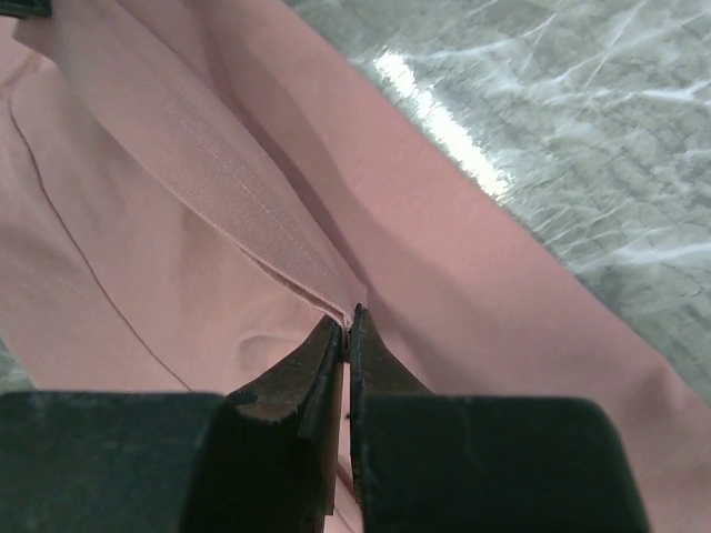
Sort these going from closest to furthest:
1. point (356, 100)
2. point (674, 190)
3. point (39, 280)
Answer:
point (674, 190) → point (356, 100) → point (39, 280)

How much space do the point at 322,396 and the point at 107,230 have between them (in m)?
0.183

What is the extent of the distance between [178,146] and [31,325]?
0.471 ft

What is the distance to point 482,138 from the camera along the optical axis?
0.166 meters

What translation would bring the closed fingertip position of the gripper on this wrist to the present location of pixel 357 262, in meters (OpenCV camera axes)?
(0.002, -0.019, 0.030)

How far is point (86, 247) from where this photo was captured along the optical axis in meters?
0.214

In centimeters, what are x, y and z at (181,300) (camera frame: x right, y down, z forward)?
(-8.4, 1.7, 20.1)

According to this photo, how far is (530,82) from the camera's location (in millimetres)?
160

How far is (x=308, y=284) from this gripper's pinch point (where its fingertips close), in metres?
0.019

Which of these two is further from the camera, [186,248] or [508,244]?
[186,248]

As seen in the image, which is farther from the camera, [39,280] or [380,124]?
[39,280]

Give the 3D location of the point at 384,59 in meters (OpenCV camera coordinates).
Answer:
(0.008, -0.083, 0.175)

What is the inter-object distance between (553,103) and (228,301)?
6.09 inches

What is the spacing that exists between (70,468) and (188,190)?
0.137 meters

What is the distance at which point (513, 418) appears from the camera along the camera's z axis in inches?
1.28

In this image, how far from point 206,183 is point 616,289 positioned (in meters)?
0.151

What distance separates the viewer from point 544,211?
16.2 cm

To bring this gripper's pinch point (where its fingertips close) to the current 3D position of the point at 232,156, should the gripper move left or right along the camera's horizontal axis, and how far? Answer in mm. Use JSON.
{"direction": "left", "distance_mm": 41}

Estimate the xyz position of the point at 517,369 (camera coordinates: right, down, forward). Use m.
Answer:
(0.058, 0.040, 0.164)

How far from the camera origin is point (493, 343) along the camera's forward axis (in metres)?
0.166

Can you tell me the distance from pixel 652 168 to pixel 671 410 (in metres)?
0.084

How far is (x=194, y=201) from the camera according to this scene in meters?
0.155

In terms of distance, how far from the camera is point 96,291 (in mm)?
212

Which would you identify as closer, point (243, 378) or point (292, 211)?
point (292, 211)

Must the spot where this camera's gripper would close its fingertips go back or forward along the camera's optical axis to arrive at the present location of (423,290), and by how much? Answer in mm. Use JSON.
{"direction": "forward", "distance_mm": 23}

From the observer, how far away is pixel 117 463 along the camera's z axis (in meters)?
0.031

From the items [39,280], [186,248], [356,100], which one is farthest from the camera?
[39,280]
